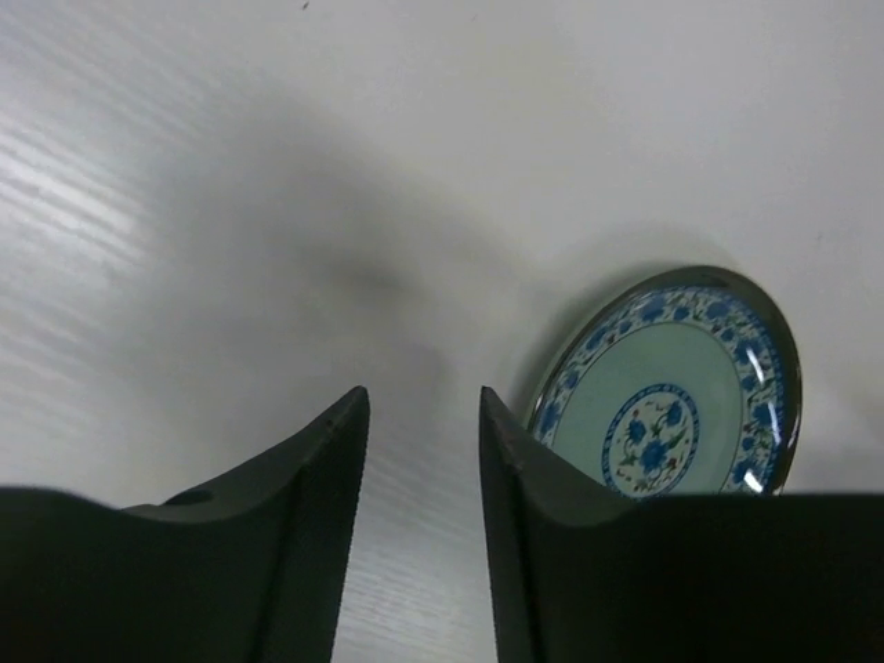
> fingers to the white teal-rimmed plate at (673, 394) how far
roughly 13.0 centimeters
